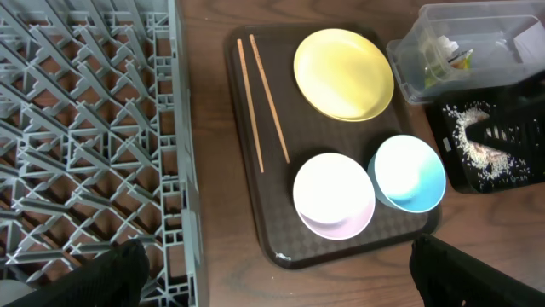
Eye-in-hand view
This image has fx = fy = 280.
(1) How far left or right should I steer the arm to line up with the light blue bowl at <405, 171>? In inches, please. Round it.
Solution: Just about 9 in right.
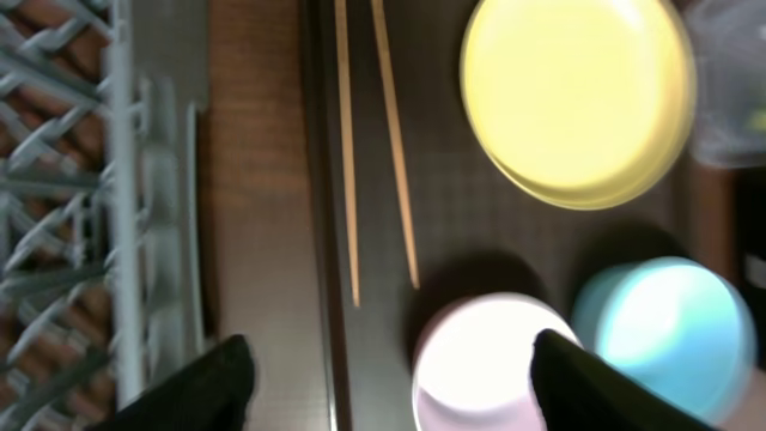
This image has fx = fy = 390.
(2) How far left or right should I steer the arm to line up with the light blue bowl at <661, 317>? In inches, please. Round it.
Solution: Just about 9 in right.
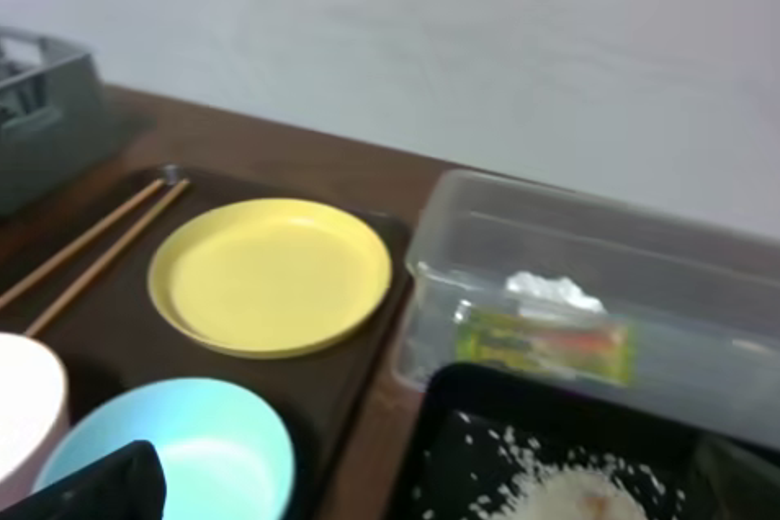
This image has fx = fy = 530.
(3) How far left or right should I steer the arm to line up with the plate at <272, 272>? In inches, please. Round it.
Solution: Just about 5 in left.
